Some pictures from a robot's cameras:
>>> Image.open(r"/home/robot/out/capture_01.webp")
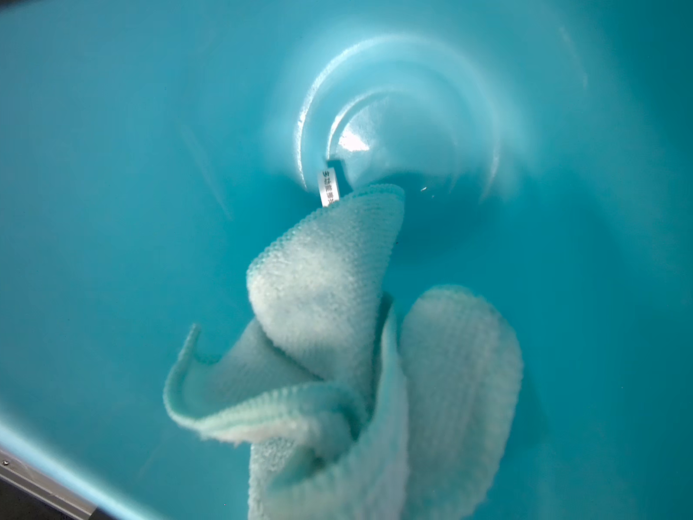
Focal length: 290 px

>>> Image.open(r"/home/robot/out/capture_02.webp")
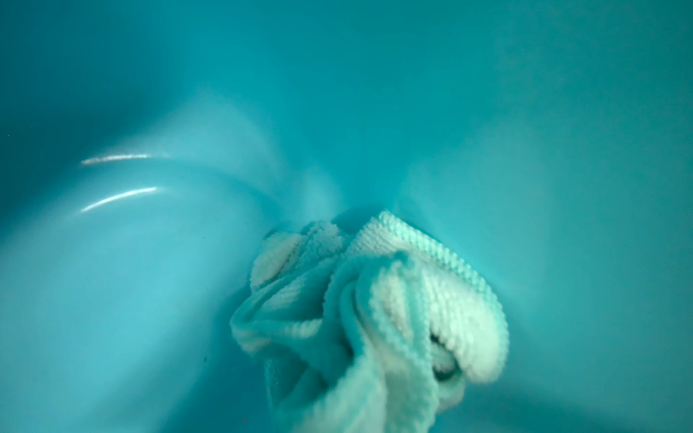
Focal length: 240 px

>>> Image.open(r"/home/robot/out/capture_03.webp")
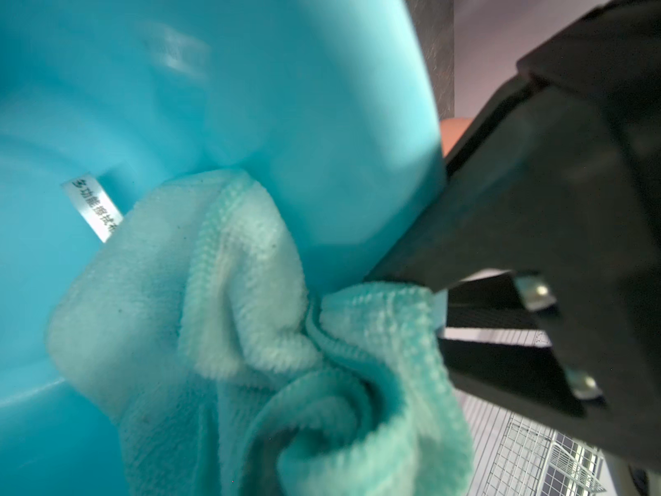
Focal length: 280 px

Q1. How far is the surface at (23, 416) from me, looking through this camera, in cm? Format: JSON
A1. {"value_cm": 17.1}

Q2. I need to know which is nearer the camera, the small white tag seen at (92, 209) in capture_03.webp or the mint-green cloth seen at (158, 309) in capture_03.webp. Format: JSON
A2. {"value": "mint-green cloth"}

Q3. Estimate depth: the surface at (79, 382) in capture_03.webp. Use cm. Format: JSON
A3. {"value_cm": 11.5}

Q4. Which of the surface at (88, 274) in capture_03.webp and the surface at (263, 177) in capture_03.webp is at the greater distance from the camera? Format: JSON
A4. {"value": "surface at (88, 274) in capture_03.webp"}

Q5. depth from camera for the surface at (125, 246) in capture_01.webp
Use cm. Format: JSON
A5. {"value_cm": 8.6}

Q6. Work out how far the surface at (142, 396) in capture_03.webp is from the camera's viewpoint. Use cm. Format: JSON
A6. {"value_cm": 11.1}

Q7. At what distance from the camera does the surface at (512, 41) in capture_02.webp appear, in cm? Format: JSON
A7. {"value_cm": 4.8}

